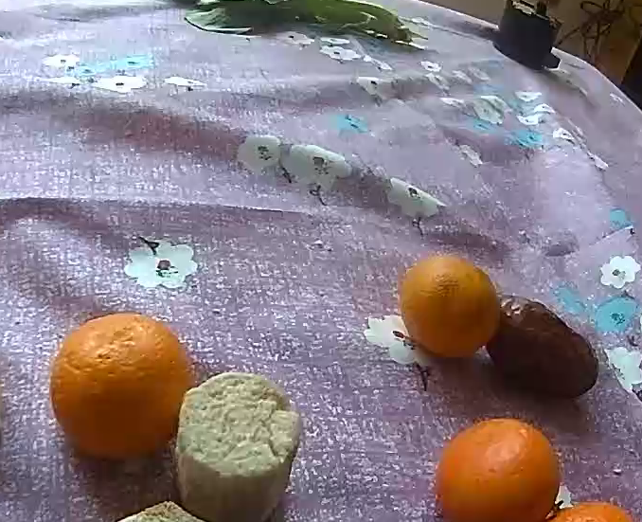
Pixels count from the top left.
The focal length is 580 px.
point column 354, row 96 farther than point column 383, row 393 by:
17 centimetres
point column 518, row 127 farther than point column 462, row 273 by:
21 centimetres
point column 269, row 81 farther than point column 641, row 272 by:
8 centimetres
